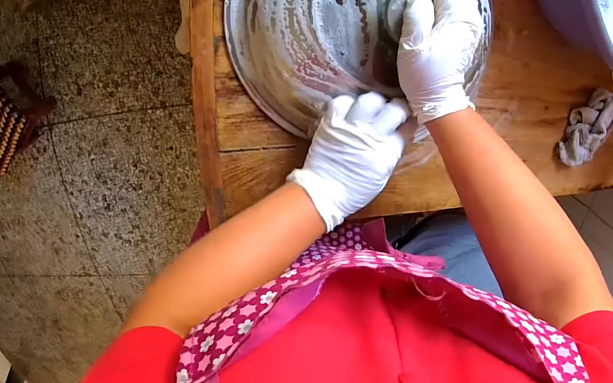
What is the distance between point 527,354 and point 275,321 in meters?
0.123

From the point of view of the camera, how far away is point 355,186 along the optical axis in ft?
1.036

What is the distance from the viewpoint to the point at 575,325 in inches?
6.12

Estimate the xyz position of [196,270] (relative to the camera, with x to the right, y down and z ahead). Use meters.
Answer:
(-0.092, 0.064, 0.266)

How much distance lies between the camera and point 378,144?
11.57 inches

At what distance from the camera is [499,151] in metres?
0.247

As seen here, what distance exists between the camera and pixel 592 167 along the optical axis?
20.04 inches

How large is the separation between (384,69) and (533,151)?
0.341m

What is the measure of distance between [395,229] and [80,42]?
1138mm

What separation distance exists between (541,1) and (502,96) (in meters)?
0.162

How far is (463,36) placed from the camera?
9.75 inches

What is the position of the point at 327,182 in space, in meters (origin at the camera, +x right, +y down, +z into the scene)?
(0.019, -0.009, 0.319)

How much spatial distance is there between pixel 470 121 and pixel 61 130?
1.277 meters

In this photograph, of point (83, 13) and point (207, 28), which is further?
point (83, 13)

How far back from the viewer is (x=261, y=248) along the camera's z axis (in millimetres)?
289

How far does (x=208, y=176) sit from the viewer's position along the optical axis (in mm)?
401

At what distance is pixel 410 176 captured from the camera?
0.448 meters

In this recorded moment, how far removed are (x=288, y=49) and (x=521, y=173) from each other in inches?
9.18

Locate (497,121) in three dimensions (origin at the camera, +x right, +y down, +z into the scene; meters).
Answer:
(0.274, -0.104, 0.428)
